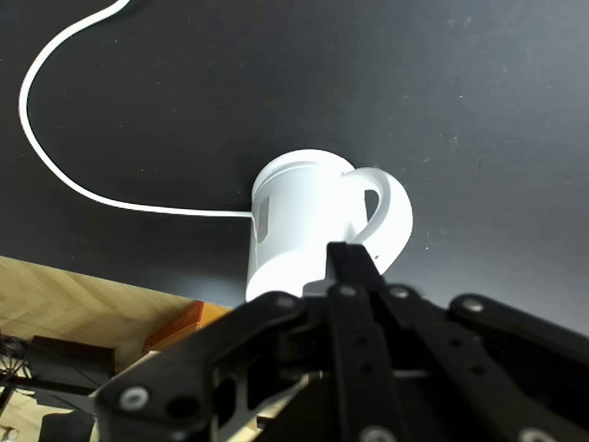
Operator: In terms of distance to the camera, which is greater: pixel (232, 153) or pixel (575, 304)?
A: pixel (575, 304)
B: pixel (232, 153)
Robot: A
Operator: In terms of distance to the camera, which is greater: pixel (70, 134) or pixel (74, 282)?
A: pixel (74, 282)
B: pixel (70, 134)
Robot: A
Operator: Pixel (114, 102) is how far from the camera?
A: 75.4 cm
B: 48.6 cm
Robot: B
Operator: How far away does pixel (212, 152) sit from the point where this was shot?
A: 24.1 cm
B: 52.3 cm
Robot: B
Operator: What's the distance to pixel (544, 133) from the camera position?
A: 50.7 cm
B: 33.8 cm
C: 76.1 cm
Robot: A
Operator: So how far is pixel (232, 153) from pixel (74, 282)?
A: 102.7 cm
B: 47.9 cm
C: 150.5 cm
D: 70.1 cm
Robot: C
Operator: How far would I have to move to get from pixel (114, 102) to pixel (544, 133) in a straight line?
A: 103.1 cm
B: 47.1 cm
C: 21.5 cm
Robot: B
